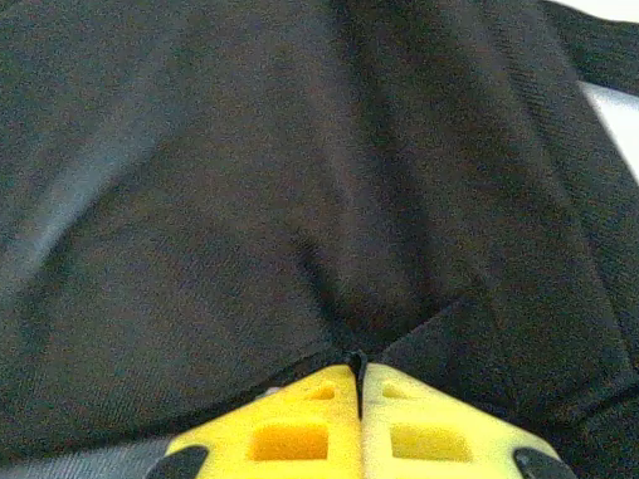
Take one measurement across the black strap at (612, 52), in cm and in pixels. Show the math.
Real span ≈ 2.1 cm
Opposite edges: (601, 86), (624, 22)
Apparent span = √((624 − 601)² + (86 − 22)²) = 68 px
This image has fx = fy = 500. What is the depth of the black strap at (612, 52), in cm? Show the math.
Depth = focal length × real span / apparent span = 500 × 2.1 / 68 = 15.4 cm
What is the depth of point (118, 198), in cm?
17.4
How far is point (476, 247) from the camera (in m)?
0.141
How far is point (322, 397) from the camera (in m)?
0.080
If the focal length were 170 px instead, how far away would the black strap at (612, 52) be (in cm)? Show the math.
Depth = focal length × real span / apparent span = 170 × 2.1 / 68 = 5.2 cm
